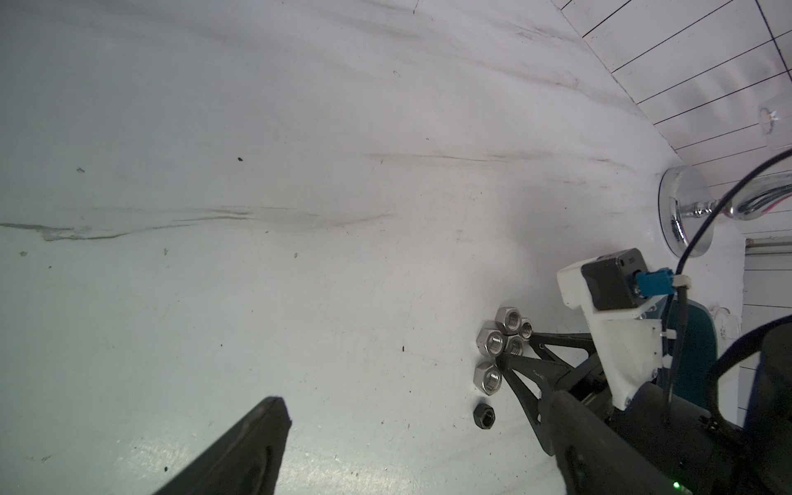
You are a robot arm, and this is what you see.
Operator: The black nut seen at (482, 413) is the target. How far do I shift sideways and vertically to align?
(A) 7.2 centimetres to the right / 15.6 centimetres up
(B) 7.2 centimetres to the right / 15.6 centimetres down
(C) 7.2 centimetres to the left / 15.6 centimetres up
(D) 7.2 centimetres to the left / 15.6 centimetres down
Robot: B
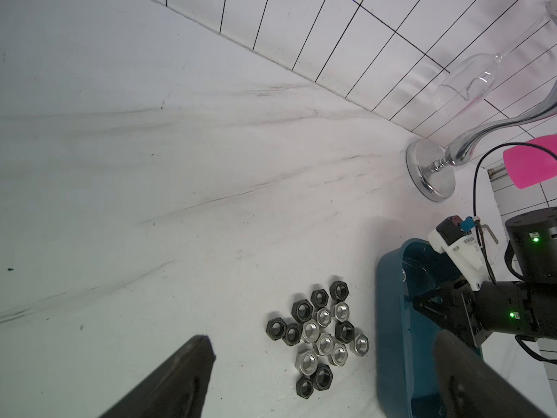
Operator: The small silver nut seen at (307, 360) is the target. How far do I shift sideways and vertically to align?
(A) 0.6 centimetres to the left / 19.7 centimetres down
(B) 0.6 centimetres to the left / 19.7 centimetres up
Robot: A
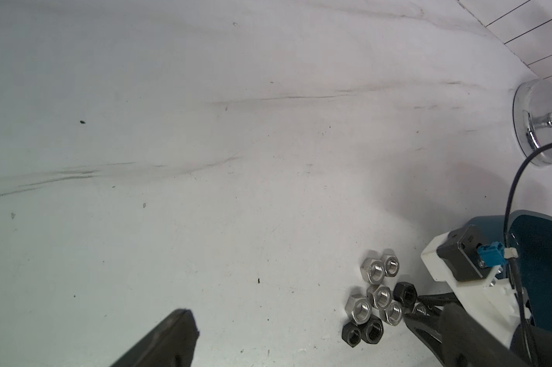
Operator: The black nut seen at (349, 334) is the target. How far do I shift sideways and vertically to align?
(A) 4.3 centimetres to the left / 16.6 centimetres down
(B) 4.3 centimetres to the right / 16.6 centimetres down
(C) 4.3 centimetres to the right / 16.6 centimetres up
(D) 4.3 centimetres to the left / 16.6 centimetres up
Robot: B
